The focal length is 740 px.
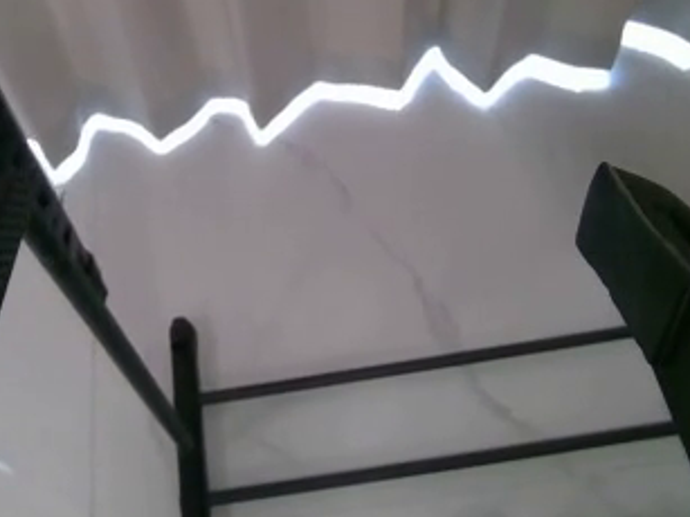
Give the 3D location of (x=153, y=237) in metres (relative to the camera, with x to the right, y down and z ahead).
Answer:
(-0.319, -0.035, 1.184)

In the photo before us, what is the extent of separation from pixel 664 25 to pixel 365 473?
93.1 cm

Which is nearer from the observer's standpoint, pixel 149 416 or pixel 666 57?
pixel 149 416

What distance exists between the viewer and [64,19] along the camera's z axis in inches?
40.62

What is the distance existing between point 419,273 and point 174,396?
16.45 inches

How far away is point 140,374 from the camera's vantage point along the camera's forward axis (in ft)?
2.471

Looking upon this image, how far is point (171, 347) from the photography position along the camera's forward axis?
42.23 inches

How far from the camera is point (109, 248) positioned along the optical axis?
1170 millimetres

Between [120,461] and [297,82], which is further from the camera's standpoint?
[297,82]

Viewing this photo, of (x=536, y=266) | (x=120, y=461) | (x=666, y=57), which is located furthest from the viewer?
(x=666, y=57)

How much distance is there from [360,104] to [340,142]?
8.5 centimetres

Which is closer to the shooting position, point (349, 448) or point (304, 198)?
point (349, 448)

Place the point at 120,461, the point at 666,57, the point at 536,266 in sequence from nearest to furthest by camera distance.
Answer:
the point at 120,461 < the point at 536,266 < the point at 666,57

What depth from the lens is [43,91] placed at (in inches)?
44.05

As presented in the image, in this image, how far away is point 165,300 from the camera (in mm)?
1135

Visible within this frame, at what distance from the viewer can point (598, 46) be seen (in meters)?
1.267

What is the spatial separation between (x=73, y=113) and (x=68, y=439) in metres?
0.535

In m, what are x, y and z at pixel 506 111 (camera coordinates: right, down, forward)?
(0.275, -0.257, 1.304)

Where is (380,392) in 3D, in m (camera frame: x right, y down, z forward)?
(0.046, 0.190, 1.076)

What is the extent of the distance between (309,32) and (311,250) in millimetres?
350

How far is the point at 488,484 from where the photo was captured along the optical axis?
3.341ft

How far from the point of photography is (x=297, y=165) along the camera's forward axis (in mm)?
1254

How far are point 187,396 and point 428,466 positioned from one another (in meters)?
0.344
